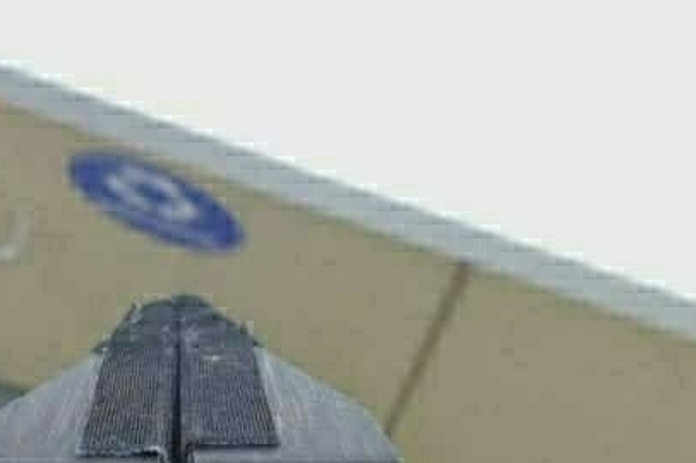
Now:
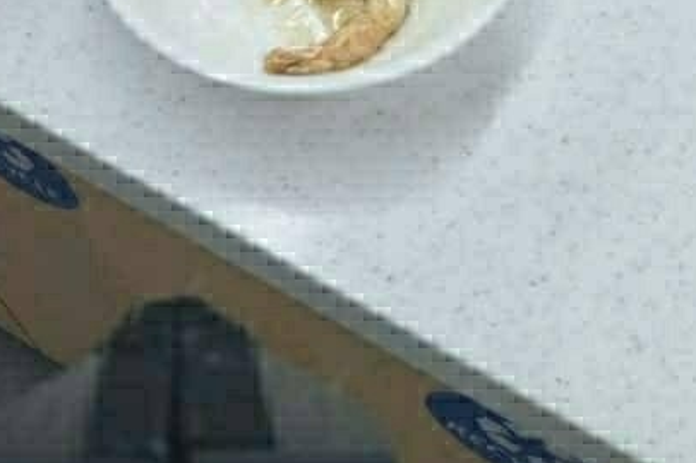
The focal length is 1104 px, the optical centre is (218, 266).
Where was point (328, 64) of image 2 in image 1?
out of view
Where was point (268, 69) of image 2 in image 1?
out of view
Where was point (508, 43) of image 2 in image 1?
out of view
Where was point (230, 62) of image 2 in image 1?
out of view
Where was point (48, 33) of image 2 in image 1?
out of view
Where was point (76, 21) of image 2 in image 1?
out of view
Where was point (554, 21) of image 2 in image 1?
out of view
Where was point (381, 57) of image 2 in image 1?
out of view
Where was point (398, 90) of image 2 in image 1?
out of view
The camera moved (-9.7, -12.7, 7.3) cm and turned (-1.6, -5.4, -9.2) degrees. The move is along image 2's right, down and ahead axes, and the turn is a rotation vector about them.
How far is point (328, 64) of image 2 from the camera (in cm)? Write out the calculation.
Same point in image 1: out of view, so can't triangulate
Estimated depth ≈ 37.3 cm
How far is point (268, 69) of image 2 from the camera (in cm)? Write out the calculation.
Same point in image 1: out of view, so can't triangulate
Estimated depth ≈ 37.5 cm
